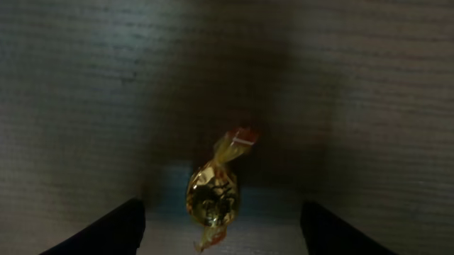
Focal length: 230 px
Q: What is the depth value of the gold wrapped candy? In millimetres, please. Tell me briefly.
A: The depth of the gold wrapped candy is 86 millimeters.
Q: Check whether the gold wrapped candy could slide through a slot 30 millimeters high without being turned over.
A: Yes
